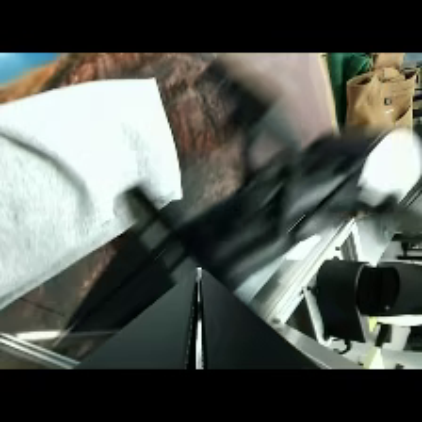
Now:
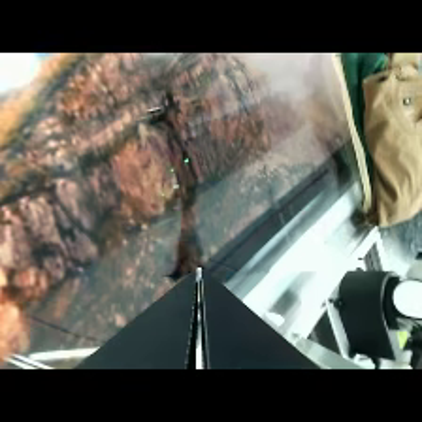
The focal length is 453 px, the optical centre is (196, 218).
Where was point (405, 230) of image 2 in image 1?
[380, 218]
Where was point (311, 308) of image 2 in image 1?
[290, 295]
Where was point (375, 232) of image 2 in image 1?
[352, 223]
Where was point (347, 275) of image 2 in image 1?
[324, 264]
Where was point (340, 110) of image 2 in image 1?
[324, 107]
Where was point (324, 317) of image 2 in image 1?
[302, 304]
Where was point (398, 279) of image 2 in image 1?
[372, 270]
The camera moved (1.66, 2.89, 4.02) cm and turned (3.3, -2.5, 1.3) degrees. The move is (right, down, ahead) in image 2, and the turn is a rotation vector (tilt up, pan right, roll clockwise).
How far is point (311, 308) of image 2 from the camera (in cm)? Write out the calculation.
In image 1: (290, 295)
Lens distortion: small
Corrected for the turn = (290, 295) rotated by (-3.3, 2.5, -1.3) degrees = (314, 321)
Shift in y = 321 − 308 = 13 px
Pixels from centre = 321 − 218 = 103 px
Depth = (focal length × move down − pixels from centre × move ahead) ÷ shift = (453 × 2.89 − 103 × 4.02) ÷ 13 = (1309.17 − 414.06) ÷ 13 = 895.11 ÷ 13 = 68.9 cm
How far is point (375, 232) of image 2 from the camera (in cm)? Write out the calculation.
In image 1: (352, 223)
Lens distortion: small
Corrected for the turn = (352, 223) rotated by (-3.3, 2.5, -1.3) degrees = (375, 246)
Shift in y = 246 − 232 = 14 px
Pixels from centre = 246 − 218 = 28 px
Depth = (focal length × move down − pixels from centre × move ahead) ÷ shift = (453 × 2.89 − 28 × 4.02) ÷ 14 = (1309.17 − 112.56) ÷ 14 = 1196.61 ÷ 14 = 85.5 cm
